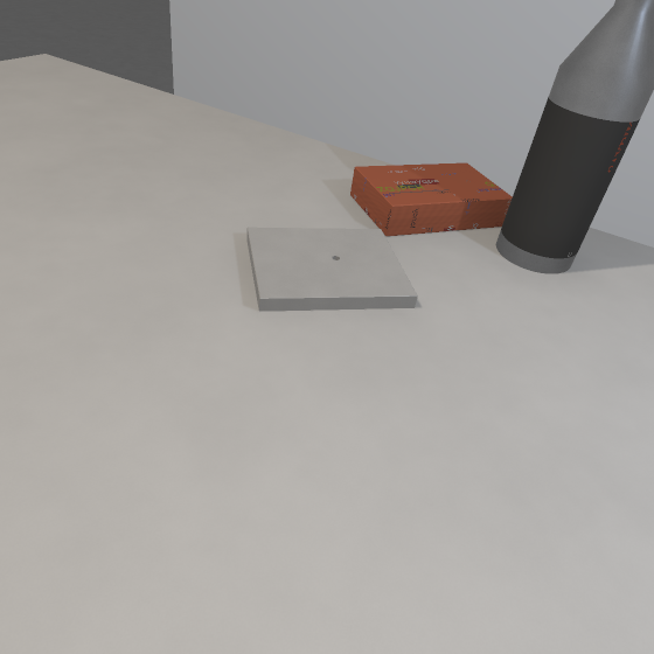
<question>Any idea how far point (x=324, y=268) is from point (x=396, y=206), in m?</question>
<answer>0.099 m.</answer>
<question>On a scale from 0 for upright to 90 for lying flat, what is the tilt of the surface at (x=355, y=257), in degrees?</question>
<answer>90°.</answer>
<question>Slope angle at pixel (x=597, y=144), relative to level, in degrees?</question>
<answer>90°.</answer>
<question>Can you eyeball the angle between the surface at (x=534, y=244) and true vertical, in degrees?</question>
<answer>0°.</answer>
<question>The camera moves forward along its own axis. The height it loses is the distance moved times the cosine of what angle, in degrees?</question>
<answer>52°.</answer>
